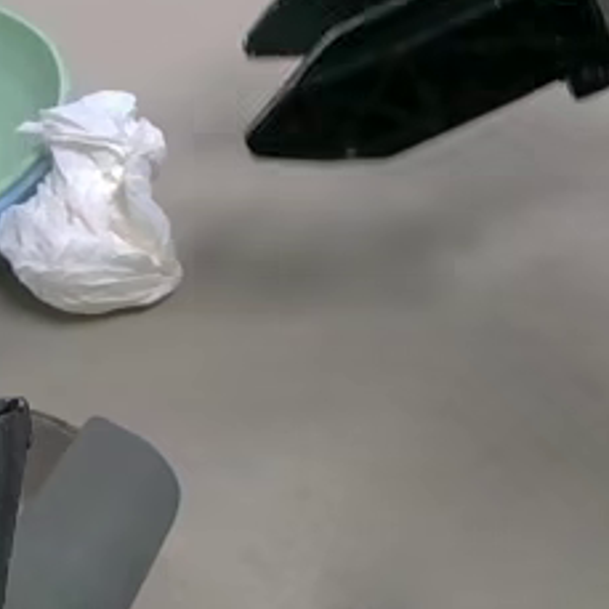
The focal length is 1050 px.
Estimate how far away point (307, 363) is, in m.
0.259
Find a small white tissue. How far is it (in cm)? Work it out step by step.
Location: (86, 243)
Edges: (3, 214), (153, 195)
Span in pixels = √((153 - 3)² + (214 - 195)²) = 151 px
True span ≈ 4.0 cm
Depth = focal length · true span / span in pixels = 1050 · 4.0 / 151 = 27.8 cm
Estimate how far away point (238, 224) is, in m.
0.310
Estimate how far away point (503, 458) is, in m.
0.231
